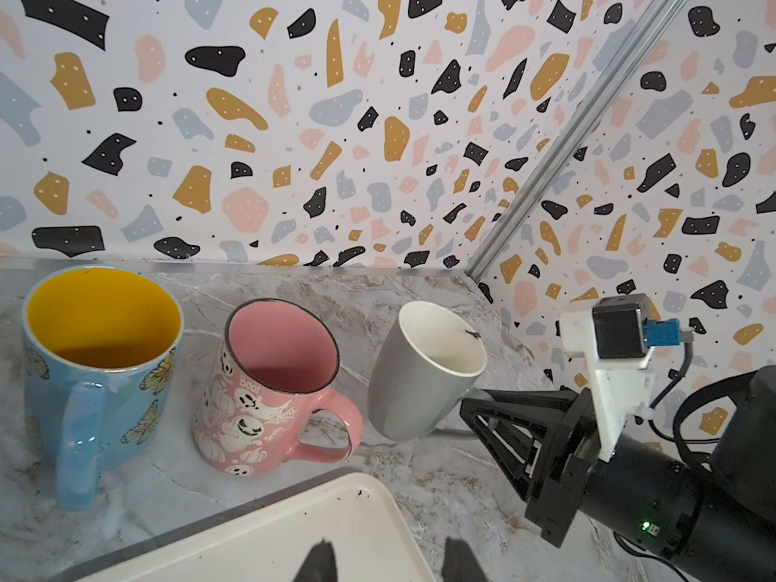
If the image were spun half a turn in its own plane, would the pink ceramic mug @ (x=279, y=356) lie to the right or left of the grey mug @ (x=430, y=363)?
=> right
Which is horizontally closer to the right edge of the image, the grey mug @ (x=430, y=363) or the pink ceramic mug @ (x=279, y=356)?
=> the grey mug
